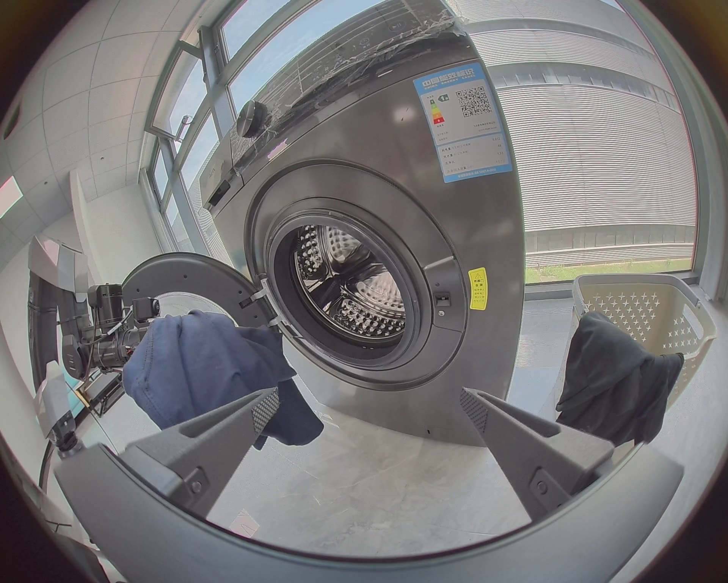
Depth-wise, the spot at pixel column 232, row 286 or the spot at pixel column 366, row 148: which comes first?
That would be the spot at pixel column 366, row 148.
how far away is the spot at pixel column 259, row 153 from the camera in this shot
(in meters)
Approximately 0.241 metres.
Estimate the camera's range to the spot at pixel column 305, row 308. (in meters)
Somewhere near 0.478 metres.
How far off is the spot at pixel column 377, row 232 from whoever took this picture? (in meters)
It's roughly 0.243 metres from the lens.
